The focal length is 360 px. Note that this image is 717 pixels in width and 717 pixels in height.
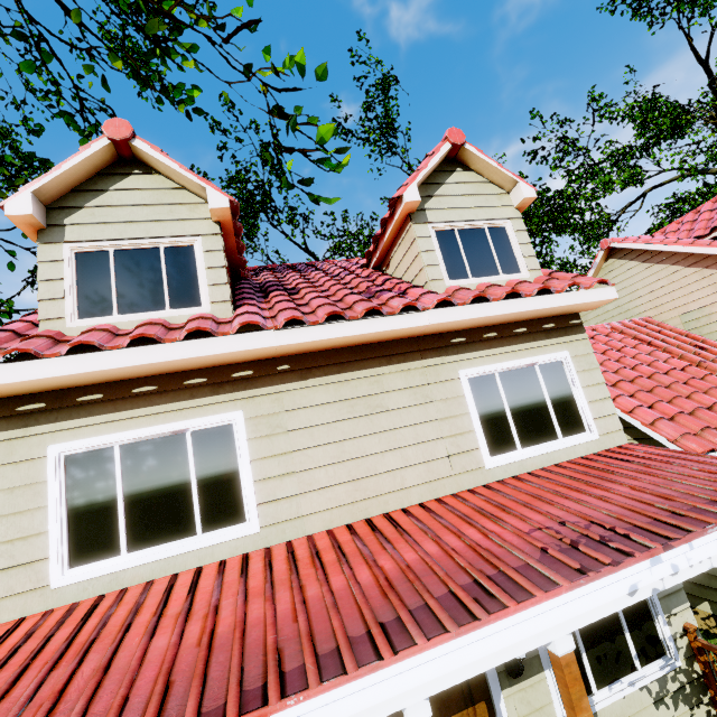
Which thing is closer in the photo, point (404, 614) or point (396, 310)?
point (404, 614)

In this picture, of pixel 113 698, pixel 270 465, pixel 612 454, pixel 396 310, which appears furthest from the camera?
pixel 612 454

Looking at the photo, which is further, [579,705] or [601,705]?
[601,705]

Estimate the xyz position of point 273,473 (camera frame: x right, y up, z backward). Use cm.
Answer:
(-100, -136, -425)

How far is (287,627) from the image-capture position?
2.69 m

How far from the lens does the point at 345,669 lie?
224cm

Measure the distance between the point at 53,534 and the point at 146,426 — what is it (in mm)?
1299

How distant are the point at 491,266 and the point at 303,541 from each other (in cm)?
492

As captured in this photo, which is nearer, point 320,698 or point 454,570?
point 320,698

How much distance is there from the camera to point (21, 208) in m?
4.15

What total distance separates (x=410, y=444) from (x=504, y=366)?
1.93 metres

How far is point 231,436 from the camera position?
4312 mm

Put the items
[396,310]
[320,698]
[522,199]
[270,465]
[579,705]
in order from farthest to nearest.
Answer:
1. [522,199]
2. [396,310]
3. [270,465]
4. [579,705]
5. [320,698]

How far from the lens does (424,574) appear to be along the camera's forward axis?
3074 millimetres

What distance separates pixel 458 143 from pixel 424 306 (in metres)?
3.20

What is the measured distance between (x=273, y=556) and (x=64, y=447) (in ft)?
8.31

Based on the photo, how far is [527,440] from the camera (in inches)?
205

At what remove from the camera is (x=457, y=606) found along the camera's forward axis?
8.61 ft

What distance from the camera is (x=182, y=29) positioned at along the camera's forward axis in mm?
6227

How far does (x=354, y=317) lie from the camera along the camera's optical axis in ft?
14.8

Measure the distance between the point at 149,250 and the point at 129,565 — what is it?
370 centimetres

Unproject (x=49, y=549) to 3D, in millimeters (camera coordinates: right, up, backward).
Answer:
(-3094, -1915, -3594)

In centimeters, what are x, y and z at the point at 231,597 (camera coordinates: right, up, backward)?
(-113, -213, -319)
